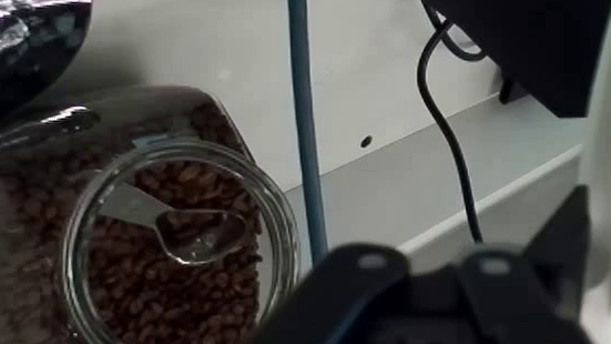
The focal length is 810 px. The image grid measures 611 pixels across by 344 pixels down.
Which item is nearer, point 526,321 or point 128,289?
point 526,321

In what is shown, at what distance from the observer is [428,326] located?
109 mm

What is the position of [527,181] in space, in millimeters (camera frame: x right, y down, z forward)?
(213, 9, 763)

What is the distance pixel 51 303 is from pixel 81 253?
36 mm

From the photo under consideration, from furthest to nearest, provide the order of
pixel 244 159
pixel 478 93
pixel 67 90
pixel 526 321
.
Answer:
pixel 478 93 → pixel 67 90 → pixel 244 159 → pixel 526 321

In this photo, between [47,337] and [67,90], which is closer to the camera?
[47,337]

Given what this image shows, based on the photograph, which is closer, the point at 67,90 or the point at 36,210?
the point at 36,210

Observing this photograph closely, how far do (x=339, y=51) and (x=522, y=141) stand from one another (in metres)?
0.258

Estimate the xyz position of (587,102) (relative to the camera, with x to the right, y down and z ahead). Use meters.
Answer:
(0.161, -0.040, 0.447)

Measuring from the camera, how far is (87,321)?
395 millimetres

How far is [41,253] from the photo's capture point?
41.9 cm

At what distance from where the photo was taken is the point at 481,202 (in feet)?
2.424

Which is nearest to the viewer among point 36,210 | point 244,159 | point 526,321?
point 526,321

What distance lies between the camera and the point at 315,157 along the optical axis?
0.398m

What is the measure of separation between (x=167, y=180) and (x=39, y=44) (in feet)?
0.314

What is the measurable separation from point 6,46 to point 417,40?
13.86 inches

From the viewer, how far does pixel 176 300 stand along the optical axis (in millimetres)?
531

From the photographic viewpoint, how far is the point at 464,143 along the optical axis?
0.785m

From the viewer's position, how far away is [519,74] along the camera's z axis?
48.3cm

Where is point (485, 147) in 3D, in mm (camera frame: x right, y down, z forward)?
(177, -25, 787)

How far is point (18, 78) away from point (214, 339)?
8.01 inches

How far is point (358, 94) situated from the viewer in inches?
27.11

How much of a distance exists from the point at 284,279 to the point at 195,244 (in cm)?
8.3
